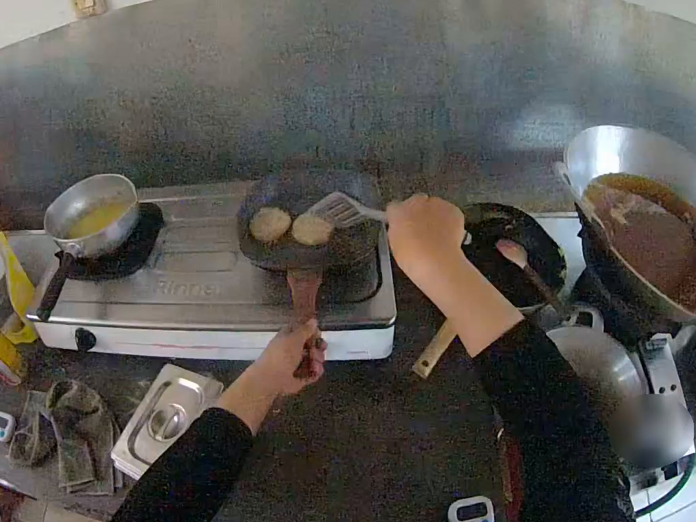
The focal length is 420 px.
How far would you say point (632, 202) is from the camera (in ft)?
2.475

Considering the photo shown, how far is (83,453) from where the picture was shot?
555 millimetres

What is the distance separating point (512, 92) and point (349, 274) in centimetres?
60.5

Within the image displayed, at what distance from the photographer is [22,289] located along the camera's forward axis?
675 mm

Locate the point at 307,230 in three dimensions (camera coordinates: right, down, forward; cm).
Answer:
(-6.8, -5.1, 71.3)

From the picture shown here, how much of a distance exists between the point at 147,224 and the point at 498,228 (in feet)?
2.505

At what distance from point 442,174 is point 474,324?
2.404 ft

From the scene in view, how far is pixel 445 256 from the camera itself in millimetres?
407

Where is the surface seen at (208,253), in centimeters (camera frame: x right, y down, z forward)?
(-26.0, -1.2, 75.8)

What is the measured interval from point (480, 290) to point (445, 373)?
11.17 inches

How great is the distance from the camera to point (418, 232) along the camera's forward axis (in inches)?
16.75

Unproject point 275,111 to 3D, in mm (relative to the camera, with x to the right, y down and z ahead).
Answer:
(-160, -344, 917)

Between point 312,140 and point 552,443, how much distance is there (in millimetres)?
812

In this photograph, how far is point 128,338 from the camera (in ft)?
2.270

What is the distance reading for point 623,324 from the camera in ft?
2.181

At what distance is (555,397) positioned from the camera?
1.966 ft

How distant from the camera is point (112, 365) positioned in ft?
2.241
